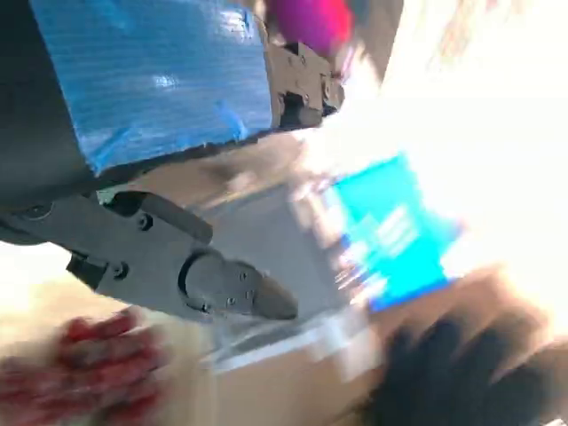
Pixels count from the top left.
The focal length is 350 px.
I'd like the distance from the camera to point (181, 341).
roughly 34.1cm
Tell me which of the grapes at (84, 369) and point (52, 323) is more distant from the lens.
point (52, 323)
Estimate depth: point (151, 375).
roughly 25.4cm
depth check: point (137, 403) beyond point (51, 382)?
yes
